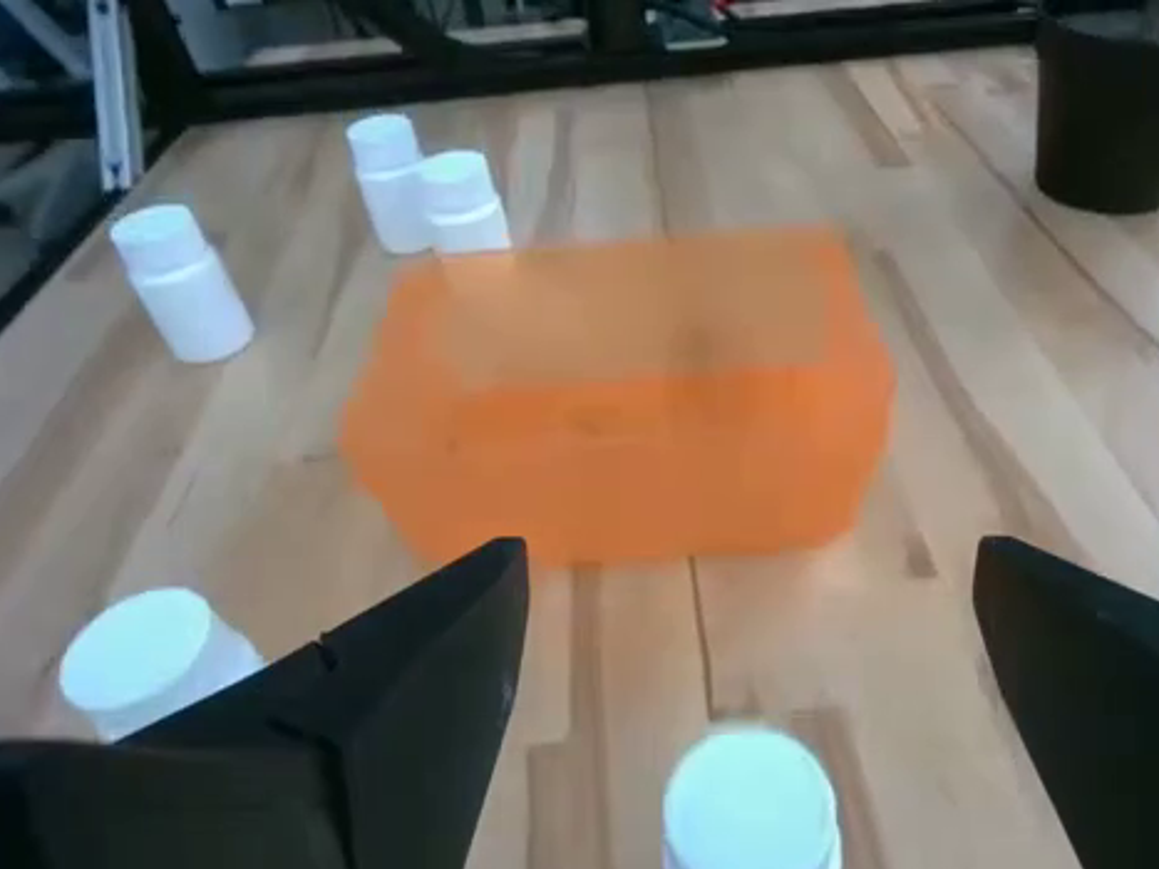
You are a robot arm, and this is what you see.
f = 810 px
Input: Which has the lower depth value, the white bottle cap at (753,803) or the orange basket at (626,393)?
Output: The white bottle cap is nearer.
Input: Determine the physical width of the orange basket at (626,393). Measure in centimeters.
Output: Probably around 18.5cm.
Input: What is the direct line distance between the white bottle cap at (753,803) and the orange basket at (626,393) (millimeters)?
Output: Somewhere around 235mm.
